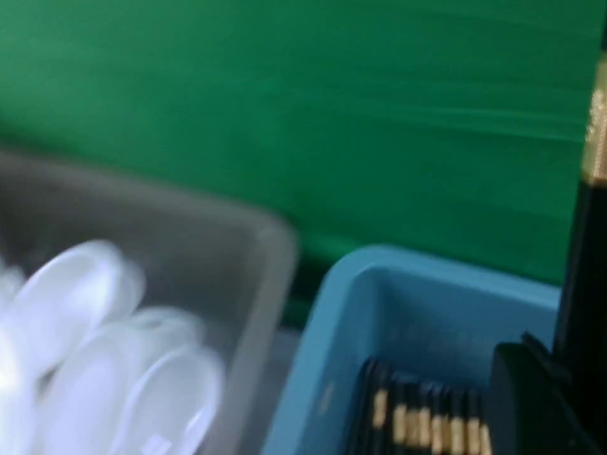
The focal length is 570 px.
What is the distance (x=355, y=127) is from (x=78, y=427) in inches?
7.24

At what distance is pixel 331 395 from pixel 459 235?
11.1 cm

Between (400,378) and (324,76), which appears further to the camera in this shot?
(400,378)

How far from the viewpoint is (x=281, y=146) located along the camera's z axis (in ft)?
0.943

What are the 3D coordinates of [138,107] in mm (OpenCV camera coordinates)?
(-81, -60, 294)

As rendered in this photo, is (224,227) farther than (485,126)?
Yes

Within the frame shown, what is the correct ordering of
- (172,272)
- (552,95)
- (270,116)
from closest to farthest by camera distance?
(552,95)
(270,116)
(172,272)

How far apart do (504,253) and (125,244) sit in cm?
21.4

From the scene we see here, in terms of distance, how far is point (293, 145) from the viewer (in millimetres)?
284

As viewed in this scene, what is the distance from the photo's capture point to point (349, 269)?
0.991 feet

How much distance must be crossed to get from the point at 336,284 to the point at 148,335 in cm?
9.6

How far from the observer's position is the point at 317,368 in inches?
11.00

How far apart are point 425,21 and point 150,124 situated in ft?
0.497

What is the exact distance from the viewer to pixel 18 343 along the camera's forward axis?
0.272 metres

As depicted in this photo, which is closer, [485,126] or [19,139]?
[485,126]

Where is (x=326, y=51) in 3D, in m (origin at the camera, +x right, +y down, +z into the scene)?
(0.010, -0.073, 0.240)

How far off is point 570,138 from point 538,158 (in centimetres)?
1.7

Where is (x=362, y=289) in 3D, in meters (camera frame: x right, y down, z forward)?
(0.032, 0.034, 0.310)

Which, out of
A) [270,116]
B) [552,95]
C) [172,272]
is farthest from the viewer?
[172,272]

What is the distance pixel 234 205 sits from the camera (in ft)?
1.065

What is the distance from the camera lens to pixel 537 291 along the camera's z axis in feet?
0.959

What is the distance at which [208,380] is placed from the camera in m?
0.274

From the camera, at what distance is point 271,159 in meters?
0.296
